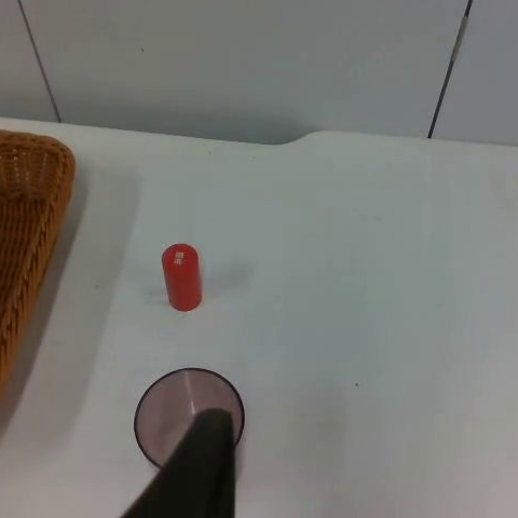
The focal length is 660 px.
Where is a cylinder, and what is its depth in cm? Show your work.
Location: (179, 275)
Edge pixels: (165, 279), (201, 275)
Apparent size = √((201 − 165)² + (279 − 275)²) = 36 px
True size ≈ 3.0 cm
Depth = focal length × true size / apparent size = 660 × 3.0 / 36 = 55.0 cm
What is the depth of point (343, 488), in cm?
48.4
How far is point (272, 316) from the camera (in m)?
0.567
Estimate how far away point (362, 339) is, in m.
0.555
